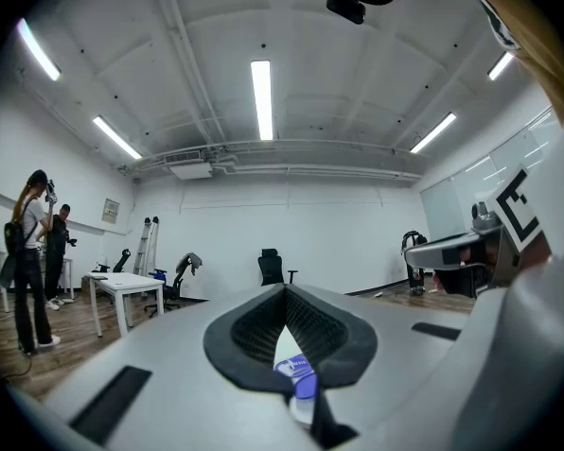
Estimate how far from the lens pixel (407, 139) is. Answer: Estimated at 274.3 cm.
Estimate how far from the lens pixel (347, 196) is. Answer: Estimated at 333.5 cm.
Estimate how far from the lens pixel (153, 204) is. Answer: Estimated at 305.4 cm.
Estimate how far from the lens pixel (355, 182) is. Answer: Estimated at 342.9 cm.
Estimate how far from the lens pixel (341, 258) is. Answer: Estimated at 300.6 cm.
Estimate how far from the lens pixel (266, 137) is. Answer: Estimated at 203.4 cm.
